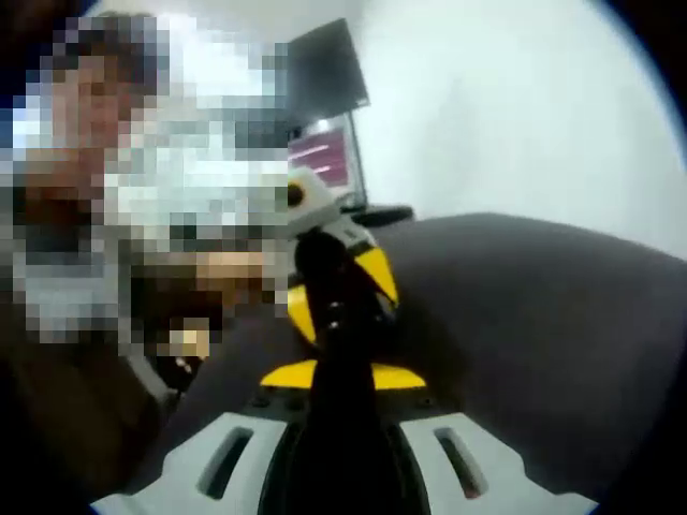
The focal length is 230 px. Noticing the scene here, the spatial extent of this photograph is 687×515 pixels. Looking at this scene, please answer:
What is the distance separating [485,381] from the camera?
0.090m

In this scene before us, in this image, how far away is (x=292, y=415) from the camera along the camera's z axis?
0.203ft

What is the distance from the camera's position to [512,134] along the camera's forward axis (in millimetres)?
437

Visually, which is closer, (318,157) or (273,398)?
(273,398)

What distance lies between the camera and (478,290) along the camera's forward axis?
0.190m

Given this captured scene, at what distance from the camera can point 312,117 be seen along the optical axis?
0.629 metres

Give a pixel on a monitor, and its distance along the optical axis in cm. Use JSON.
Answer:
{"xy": [327, 156], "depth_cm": 69.1}

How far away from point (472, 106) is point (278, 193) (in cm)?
72.8

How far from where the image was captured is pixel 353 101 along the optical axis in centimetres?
54.1

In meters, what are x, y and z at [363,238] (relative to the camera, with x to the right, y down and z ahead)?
(0.016, -0.017, 0.192)

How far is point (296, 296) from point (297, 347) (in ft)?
0.143

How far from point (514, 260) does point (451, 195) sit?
705 mm

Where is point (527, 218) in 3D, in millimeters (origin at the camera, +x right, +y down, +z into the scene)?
(519, -114, 480)

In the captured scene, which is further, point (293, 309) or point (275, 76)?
point (275, 76)

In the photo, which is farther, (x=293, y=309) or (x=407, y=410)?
(x=293, y=309)

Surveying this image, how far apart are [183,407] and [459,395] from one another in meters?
0.170

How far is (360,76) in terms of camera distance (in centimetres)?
49.4

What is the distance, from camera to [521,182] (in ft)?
1.578
